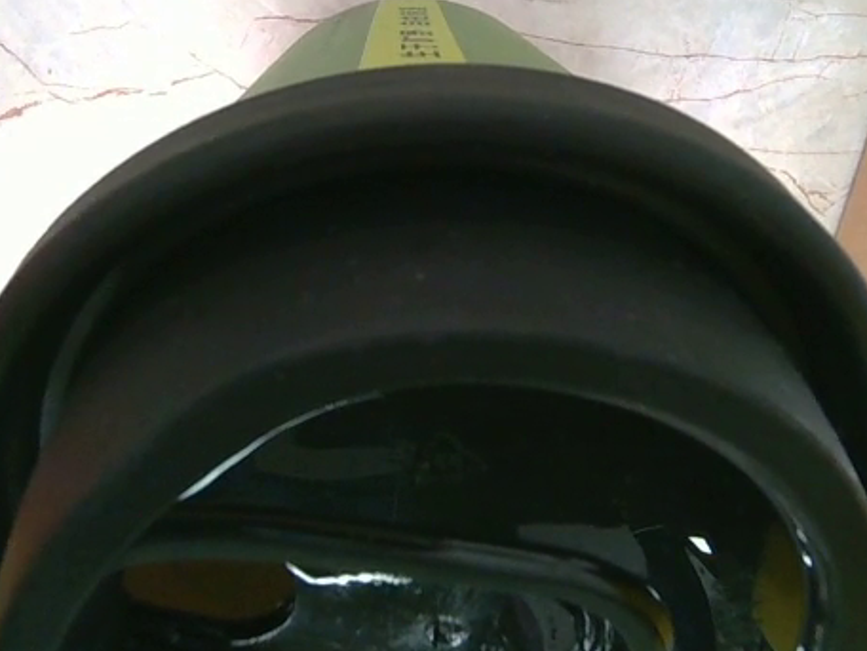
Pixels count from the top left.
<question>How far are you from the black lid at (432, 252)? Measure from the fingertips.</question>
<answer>It's 5.0 centimeters.</answer>
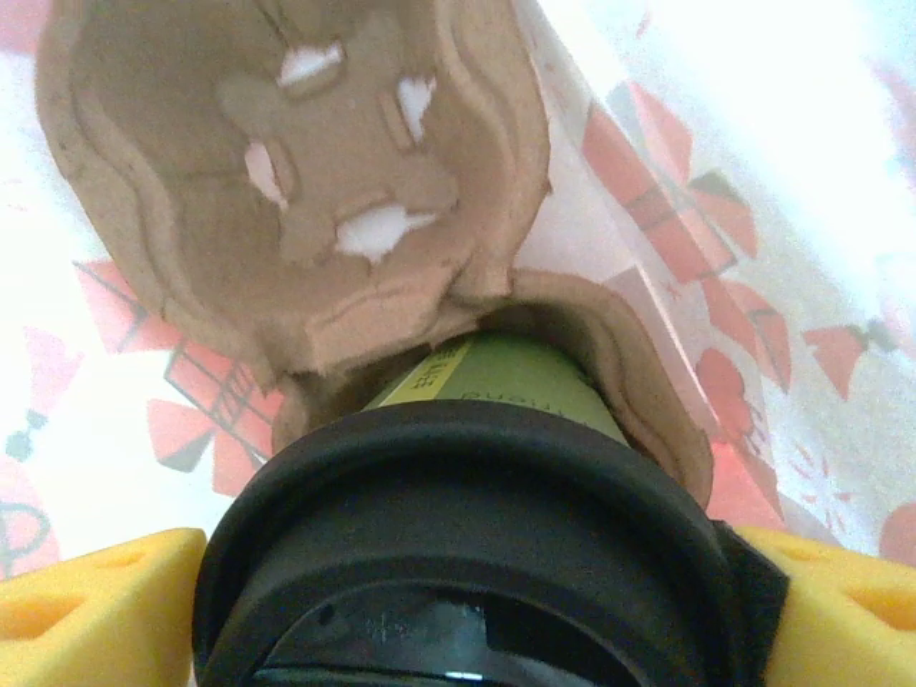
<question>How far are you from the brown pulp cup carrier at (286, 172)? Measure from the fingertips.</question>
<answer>It's 13.7 centimeters.</answer>
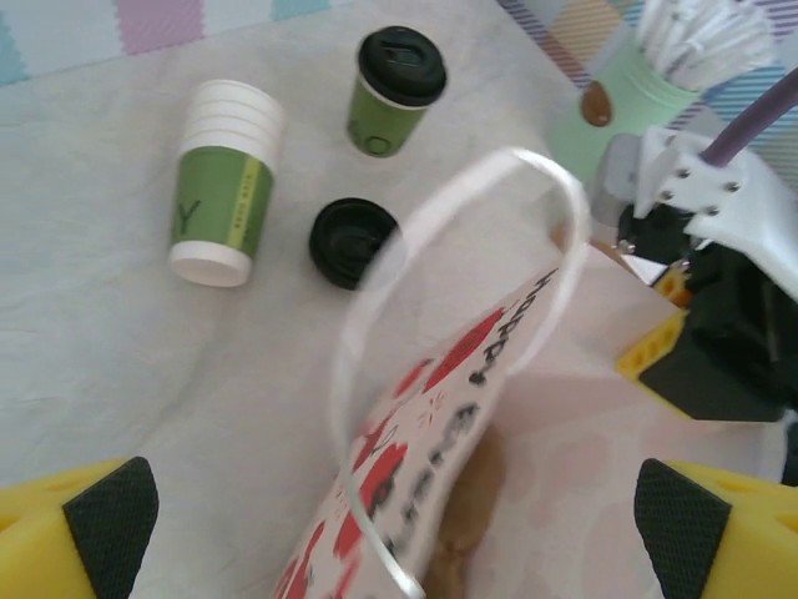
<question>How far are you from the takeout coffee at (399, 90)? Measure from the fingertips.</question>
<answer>It's 41.0 centimeters.</answer>
